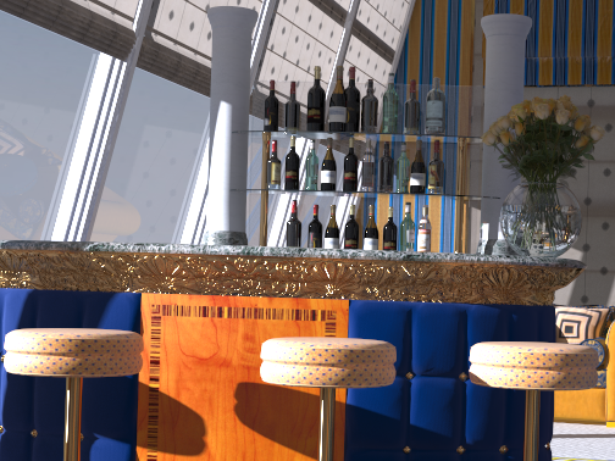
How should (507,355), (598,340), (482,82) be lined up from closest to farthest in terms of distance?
1. (507,355)
2. (598,340)
3. (482,82)

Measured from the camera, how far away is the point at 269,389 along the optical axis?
3.61 m

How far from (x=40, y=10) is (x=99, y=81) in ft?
12.4

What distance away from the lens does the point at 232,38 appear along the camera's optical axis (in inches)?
199

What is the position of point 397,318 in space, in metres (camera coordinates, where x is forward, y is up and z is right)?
(3.57, -0.29, 0.30)

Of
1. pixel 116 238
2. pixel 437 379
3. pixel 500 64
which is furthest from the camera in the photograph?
pixel 116 238

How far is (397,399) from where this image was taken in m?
3.55

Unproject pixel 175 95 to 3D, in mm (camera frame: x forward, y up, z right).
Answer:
(30224, 3612, -3512)

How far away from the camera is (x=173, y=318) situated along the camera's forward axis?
3.69 m

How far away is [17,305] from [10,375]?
0.24 m

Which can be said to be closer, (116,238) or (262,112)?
(262,112)

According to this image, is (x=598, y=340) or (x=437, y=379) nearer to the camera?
(x=437, y=379)

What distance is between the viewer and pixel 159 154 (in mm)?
29898

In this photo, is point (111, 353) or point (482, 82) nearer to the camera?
point (111, 353)

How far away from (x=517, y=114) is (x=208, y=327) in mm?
1265

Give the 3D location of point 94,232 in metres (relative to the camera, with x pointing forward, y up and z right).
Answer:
(28.73, -0.07, -5.39)

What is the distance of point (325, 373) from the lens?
2964 millimetres

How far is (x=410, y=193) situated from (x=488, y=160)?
42cm

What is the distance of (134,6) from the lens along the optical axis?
6.18m

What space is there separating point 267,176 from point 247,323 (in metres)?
1.38

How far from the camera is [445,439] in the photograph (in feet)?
11.7

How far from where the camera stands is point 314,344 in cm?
299

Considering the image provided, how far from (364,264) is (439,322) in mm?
323
